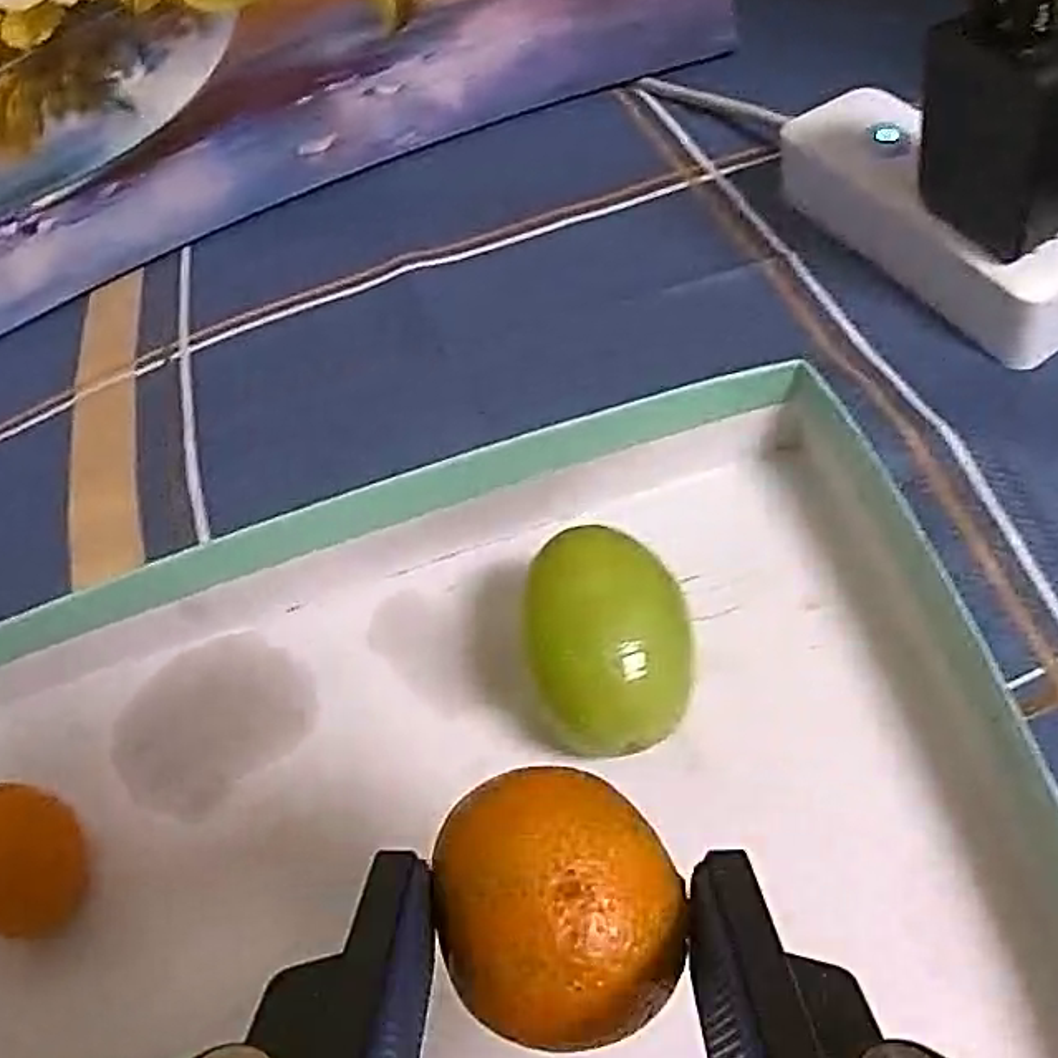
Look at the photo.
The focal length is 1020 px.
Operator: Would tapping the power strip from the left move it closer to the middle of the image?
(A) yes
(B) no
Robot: B
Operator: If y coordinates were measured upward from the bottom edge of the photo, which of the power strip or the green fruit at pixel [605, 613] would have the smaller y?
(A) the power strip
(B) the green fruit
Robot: B
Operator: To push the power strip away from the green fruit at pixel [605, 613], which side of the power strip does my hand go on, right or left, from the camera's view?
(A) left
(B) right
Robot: A
